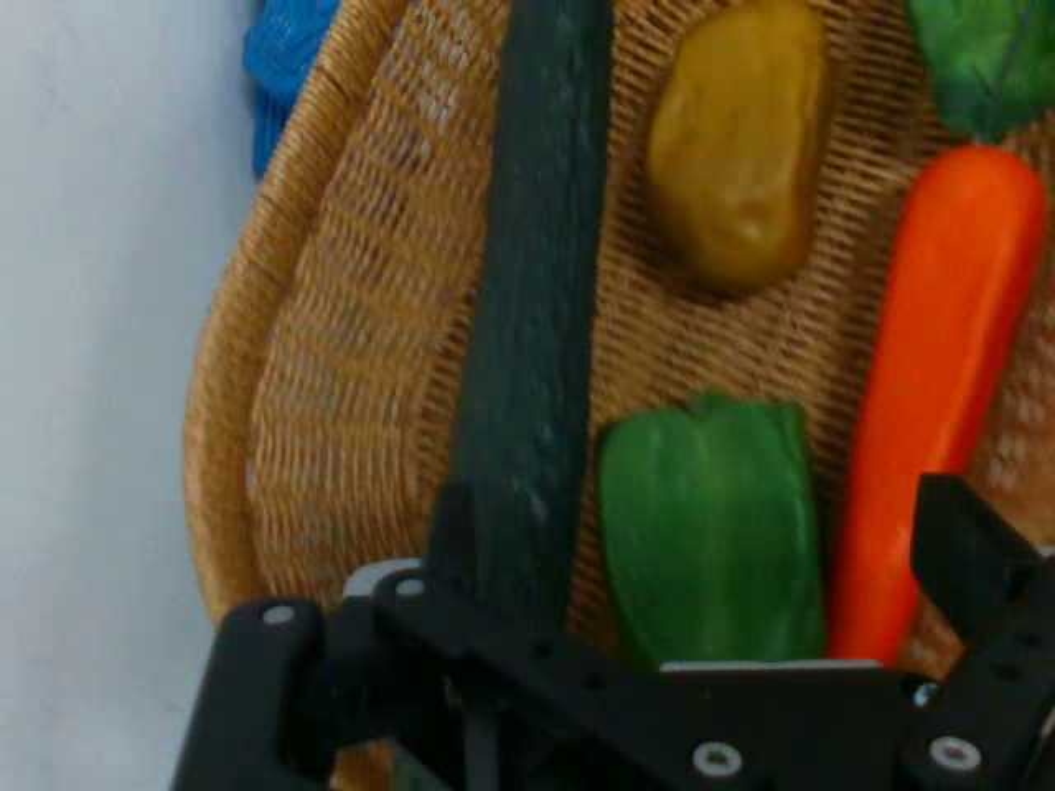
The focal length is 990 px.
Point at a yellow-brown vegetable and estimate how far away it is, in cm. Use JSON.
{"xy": [736, 139], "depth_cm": 31.5}
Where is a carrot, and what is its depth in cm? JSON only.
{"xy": [942, 348], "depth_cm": 29.8}
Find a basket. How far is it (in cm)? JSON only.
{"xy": [332, 412], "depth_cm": 36.8}
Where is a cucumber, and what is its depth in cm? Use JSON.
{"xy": [538, 297], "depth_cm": 28.2}
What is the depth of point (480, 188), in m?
0.385
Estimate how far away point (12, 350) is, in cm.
43.8
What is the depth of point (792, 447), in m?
0.305
